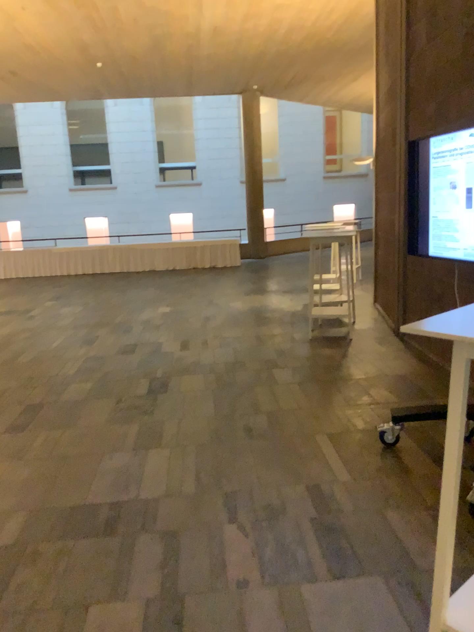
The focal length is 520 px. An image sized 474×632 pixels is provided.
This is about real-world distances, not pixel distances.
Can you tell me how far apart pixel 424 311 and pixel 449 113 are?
174 centimetres

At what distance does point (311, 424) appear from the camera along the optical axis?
3.63 m

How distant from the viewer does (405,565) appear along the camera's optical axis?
2.19 meters

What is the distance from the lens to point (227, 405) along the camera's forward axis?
13.4 ft

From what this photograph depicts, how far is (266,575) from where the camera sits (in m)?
2.18

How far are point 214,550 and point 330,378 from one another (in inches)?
96.0

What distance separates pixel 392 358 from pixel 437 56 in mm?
2621

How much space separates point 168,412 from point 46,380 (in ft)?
4.88

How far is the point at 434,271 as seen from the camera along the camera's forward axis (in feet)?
15.5

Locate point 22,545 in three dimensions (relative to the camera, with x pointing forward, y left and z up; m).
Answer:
(2.45, 1.00, -1.11)

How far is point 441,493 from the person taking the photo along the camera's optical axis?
4.69 ft

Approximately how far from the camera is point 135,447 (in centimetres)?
342

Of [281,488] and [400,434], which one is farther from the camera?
[400,434]

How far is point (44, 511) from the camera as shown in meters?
2.74

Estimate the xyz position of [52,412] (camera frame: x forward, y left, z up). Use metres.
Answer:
(4.07, 1.43, -0.80)

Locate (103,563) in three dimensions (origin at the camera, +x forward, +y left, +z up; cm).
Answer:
(231, 59, -112)

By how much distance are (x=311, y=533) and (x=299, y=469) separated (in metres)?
0.62

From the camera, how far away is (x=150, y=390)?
4473 millimetres

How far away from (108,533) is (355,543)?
117 cm

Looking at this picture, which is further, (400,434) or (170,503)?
(400,434)
